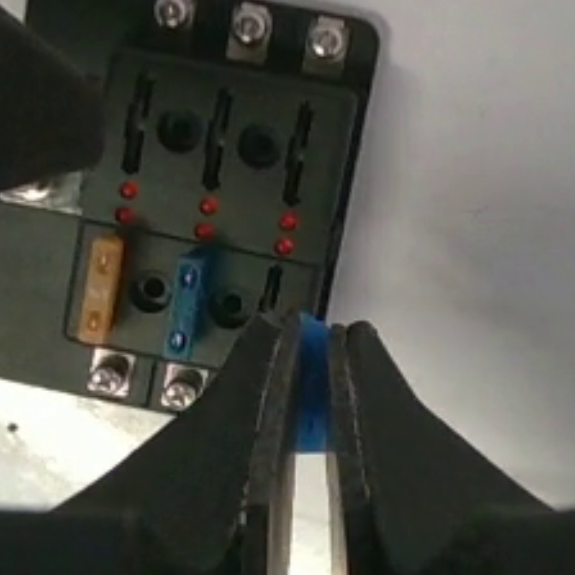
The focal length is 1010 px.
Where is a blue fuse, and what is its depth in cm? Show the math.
Position in the image: (196, 263)
Opposite edges: (180, 361), (196, 249)
Size in the image = sqrt((196 - 180)^2 + (361 - 249)^2) = 113 px
Actual size: about 2.2 cm
Depth = focal length * actual size / size in the image = 1010 * 2.2 / 113 = 19.7 cm
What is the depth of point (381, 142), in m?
0.198
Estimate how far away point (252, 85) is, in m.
0.182
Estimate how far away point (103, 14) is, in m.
0.197
